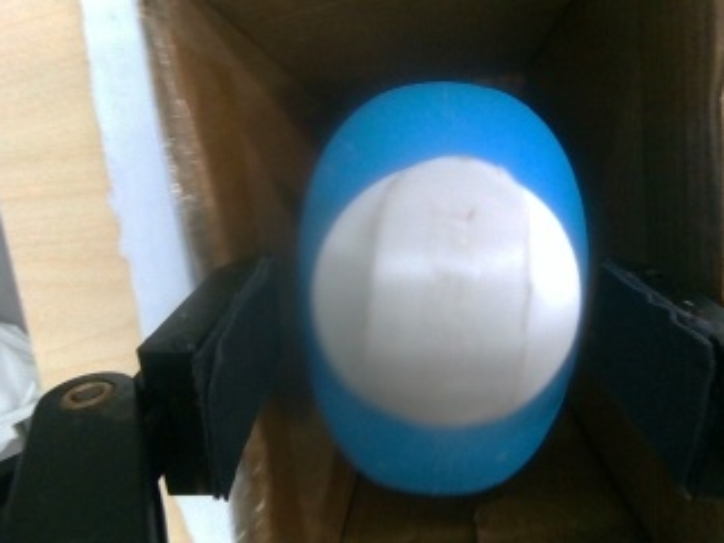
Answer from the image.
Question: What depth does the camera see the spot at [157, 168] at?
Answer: 0.267 m

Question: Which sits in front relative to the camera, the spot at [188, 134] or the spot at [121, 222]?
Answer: the spot at [188, 134]

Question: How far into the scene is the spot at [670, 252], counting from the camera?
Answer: 0.086 m

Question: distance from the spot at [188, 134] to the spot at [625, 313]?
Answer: 0.086 m

